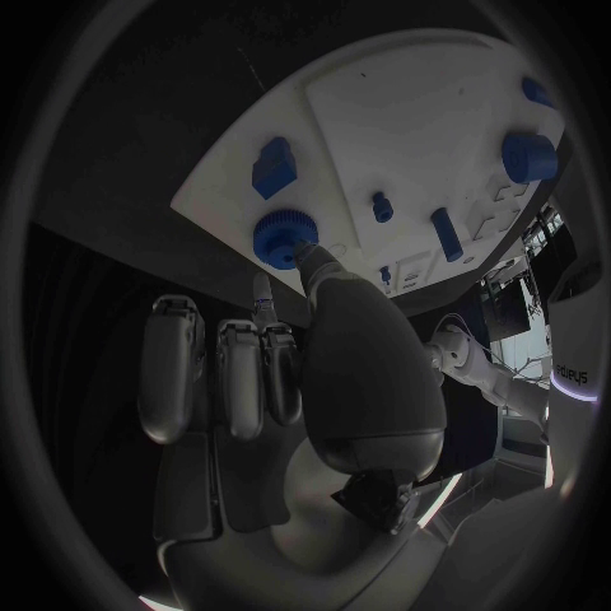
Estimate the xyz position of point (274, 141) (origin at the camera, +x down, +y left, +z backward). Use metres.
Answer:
(-0.076, 0.016, -0.080)

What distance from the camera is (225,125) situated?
0.235 feet

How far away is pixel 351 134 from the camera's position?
0.07 m

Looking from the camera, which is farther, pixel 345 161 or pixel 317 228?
pixel 317 228

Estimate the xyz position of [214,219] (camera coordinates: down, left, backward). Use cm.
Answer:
(-5.7, 7.3, -12.4)

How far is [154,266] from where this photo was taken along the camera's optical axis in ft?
0.53

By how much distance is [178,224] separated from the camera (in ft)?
0.40

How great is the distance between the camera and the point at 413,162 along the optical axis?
3.20 inches

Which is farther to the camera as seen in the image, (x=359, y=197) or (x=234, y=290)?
(x=234, y=290)

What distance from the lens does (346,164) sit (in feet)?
0.28

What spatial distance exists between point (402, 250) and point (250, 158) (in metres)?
0.20

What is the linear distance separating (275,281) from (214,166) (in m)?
0.16

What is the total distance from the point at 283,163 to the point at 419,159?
0.09m

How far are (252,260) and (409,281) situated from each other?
26.9 cm

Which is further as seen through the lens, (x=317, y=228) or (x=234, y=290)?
(x=234, y=290)

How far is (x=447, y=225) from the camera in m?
0.11

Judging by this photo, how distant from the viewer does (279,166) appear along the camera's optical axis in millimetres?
72

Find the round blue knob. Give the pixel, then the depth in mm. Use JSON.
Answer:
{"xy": [288, 237], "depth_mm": 134}
